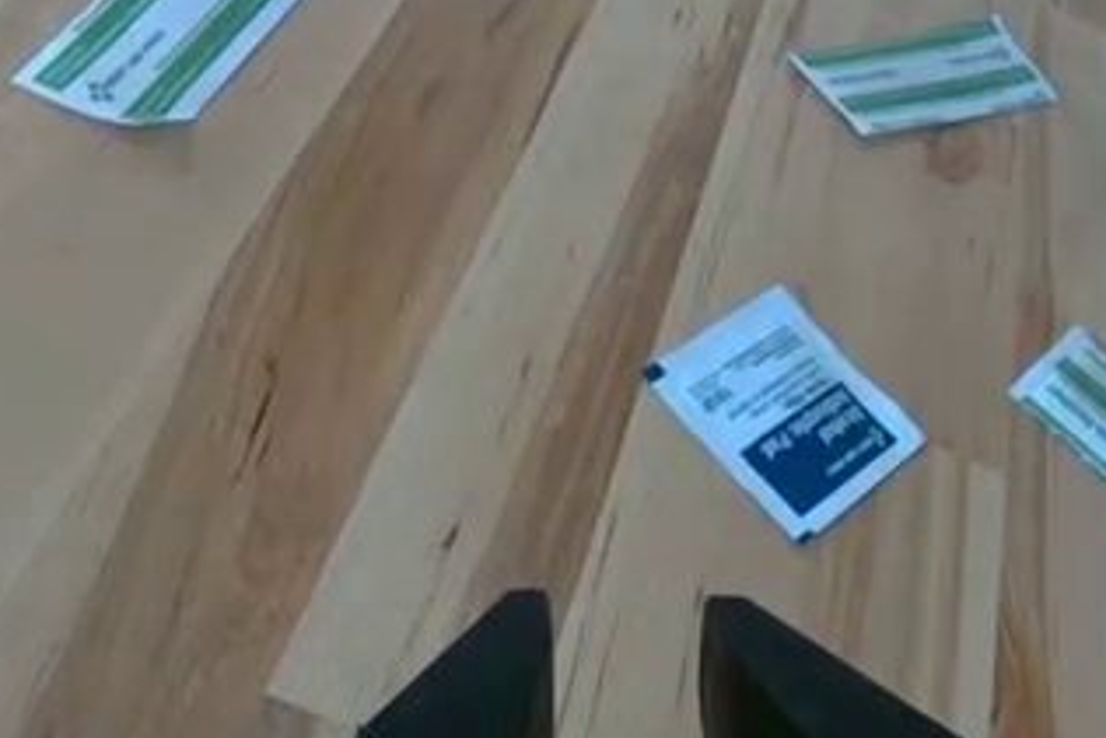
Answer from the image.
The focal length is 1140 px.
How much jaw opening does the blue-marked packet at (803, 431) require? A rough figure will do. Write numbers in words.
Fifty-one millimetres.
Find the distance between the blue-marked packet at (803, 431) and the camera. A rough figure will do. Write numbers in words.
Two hundred fifty millimetres.
